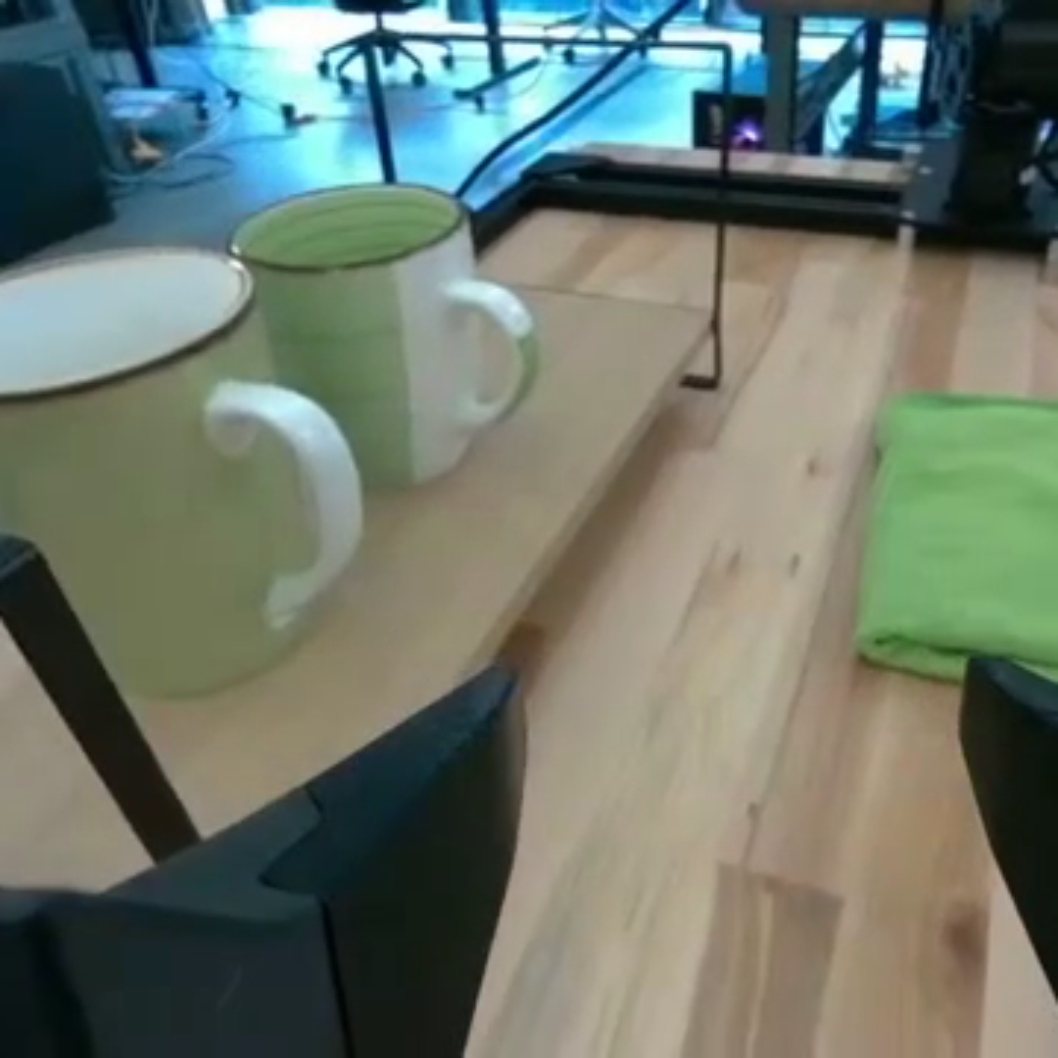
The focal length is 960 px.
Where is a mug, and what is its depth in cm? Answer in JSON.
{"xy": [180, 474], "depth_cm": 26.4}
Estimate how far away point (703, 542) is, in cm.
44.5
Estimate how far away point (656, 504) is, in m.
0.469
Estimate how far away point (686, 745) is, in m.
0.351
